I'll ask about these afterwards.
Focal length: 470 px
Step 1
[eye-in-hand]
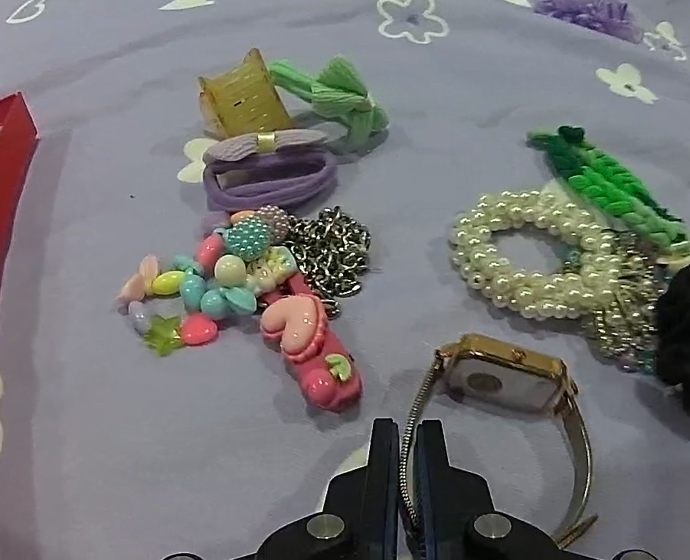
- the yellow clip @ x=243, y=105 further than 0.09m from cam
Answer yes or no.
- yes
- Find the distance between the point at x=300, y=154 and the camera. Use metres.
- approx. 0.174m
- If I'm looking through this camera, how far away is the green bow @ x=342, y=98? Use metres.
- approx. 0.170m
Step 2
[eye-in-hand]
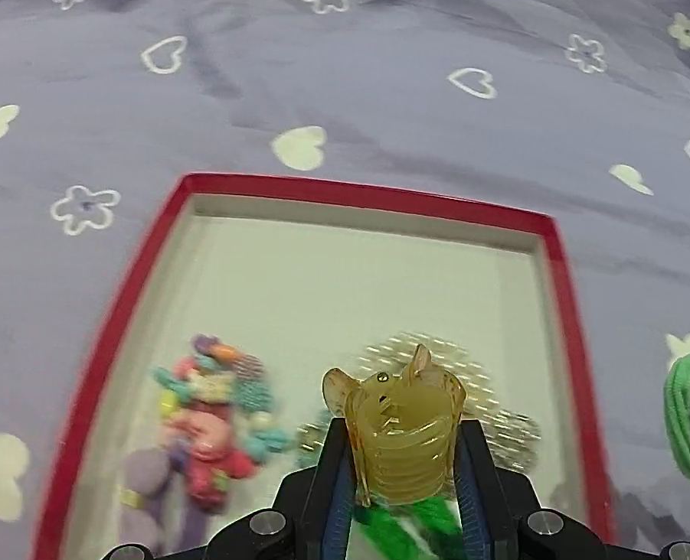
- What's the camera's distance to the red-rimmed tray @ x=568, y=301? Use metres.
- approx. 0.213m
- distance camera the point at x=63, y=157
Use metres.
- approx. 0.267m
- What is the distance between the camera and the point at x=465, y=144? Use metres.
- approx. 0.307m
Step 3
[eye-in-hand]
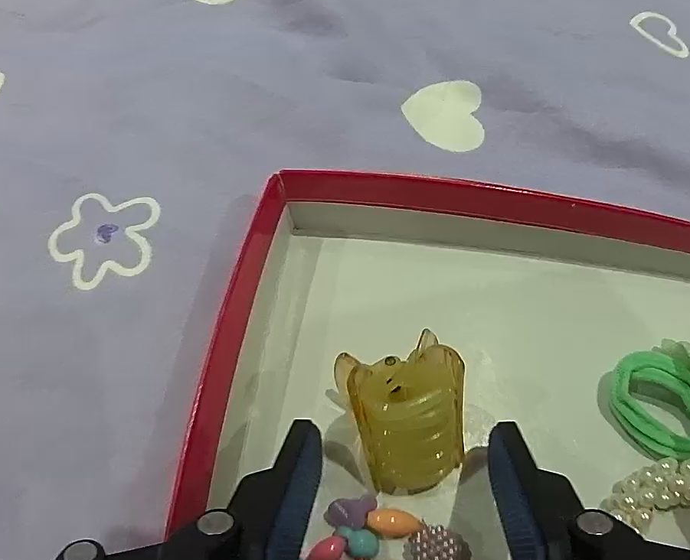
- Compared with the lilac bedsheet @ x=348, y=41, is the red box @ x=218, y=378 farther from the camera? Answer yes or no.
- no
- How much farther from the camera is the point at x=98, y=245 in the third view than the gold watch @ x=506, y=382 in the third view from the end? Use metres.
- 0.024m
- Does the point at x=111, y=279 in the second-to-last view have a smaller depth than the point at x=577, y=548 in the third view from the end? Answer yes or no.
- no
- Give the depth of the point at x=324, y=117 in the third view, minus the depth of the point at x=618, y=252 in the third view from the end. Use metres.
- 0.027m
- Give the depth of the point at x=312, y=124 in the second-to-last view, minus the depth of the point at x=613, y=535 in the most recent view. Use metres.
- 0.252m
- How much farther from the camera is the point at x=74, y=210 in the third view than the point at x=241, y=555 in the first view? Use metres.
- 0.051m
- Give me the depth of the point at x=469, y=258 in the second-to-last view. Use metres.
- approx. 0.260m
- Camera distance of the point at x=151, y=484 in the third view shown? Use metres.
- approx. 0.116m
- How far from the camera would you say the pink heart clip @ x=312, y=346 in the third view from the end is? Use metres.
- approx. 0.130m
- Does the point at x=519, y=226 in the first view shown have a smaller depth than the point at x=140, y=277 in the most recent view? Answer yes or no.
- no
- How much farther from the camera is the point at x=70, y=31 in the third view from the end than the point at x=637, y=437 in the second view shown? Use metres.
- 0.050m
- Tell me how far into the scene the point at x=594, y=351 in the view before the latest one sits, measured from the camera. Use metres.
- approx. 0.226m
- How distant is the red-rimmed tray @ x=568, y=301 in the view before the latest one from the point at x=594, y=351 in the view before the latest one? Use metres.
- approx. 0.038m
